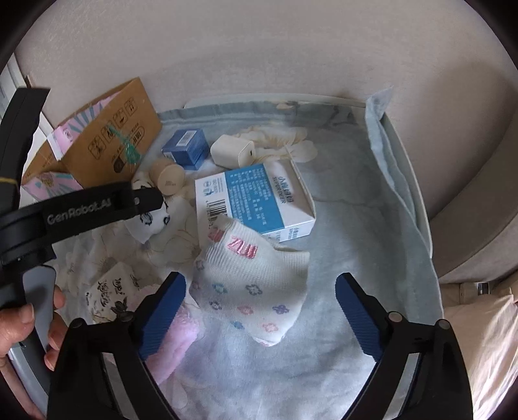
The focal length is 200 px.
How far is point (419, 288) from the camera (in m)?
0.088
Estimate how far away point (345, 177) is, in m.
0.170
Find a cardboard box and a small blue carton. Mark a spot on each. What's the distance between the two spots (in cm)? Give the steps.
Cardboard box: at (268, 196), depth ~ 14.0 cm
Small blue carton: at (187, 148), depth ~ 17.3 cm
Difference across the image ~ 9.1 cm
Depth difference = 17.3 - 14.0 = 3.3 cm
Straight-line distance = sqrt(difference across the image**2 + depth difference**2) = sqrt(9.1**2 + 3.3**2) = 9.7 cm
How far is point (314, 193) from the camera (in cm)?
16.6
